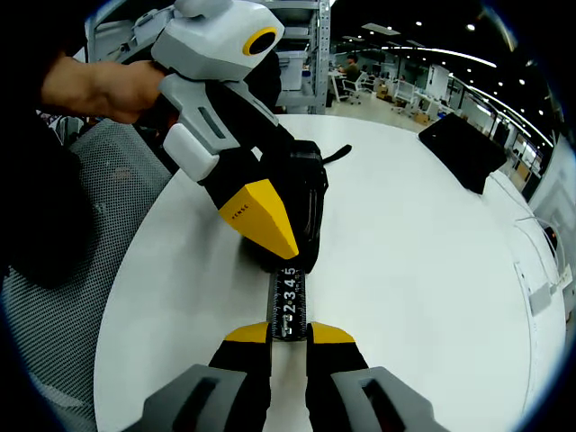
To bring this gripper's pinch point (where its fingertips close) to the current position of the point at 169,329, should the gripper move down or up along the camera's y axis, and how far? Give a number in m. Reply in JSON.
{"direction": "down", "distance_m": 0.023}

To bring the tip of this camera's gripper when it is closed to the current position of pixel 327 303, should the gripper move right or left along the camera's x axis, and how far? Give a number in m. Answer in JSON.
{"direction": "right", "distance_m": 0.025}

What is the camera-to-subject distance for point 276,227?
0.110 meters

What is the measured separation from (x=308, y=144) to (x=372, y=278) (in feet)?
0.413

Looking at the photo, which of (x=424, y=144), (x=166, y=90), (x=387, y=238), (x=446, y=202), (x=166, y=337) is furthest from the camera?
(x=424, y=144)

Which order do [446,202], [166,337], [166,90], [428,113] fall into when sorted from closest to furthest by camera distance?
1. [166,90]
2. [166,337]
3. [446,202]
4. [428,113]

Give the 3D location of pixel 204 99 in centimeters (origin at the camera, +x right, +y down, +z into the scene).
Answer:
(-5.7, -8.7, 9.6)

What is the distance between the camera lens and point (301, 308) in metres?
0.117

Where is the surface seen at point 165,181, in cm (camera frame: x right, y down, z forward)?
(-20.4, -7.8, 25.7)

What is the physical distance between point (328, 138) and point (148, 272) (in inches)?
14.12

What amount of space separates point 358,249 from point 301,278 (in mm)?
71

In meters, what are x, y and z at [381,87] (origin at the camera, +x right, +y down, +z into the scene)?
(2.305, -3.573, 3.417)

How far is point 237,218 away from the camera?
108 mm

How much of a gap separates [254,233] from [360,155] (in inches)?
10.31

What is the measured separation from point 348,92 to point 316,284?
4638mm

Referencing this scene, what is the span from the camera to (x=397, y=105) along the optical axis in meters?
3.301

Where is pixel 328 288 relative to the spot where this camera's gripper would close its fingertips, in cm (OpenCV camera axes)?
(2.7, -1.3, 2.4)

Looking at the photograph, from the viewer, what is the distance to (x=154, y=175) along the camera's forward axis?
23.7 centimetres

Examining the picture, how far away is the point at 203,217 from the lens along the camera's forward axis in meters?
0.202

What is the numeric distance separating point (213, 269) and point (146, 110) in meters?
0.142

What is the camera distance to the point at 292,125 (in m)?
0.381

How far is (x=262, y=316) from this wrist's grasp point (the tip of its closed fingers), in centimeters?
2.7

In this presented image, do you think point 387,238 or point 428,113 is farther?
point 428,113

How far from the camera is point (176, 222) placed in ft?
0.647

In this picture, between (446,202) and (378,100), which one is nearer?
(446,202)

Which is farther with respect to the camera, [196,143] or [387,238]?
[387,238]

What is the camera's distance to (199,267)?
16.1 centimetres
